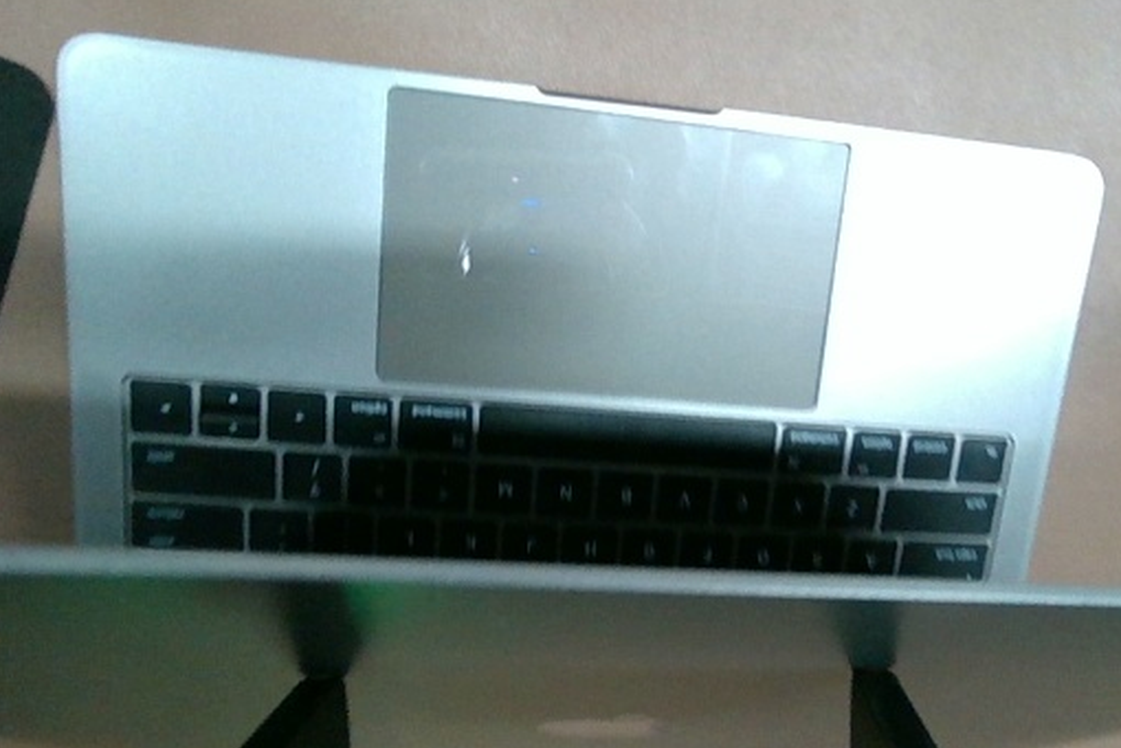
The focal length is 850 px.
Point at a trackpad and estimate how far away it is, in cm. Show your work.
Position in the image: (607, 262)
Edge pixels: (384, 232), (832, 277)
Size in pixels = √((832 - 384)² + (277 - 232)²) = 450 px
True size ≈ 13.5 cm
Distance from the camera = focal length × true size / size in pixels = 850 × 13.5 / 450 = 25.5 cm
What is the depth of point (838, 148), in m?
0.257
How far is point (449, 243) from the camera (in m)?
0.247
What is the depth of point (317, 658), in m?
0.146
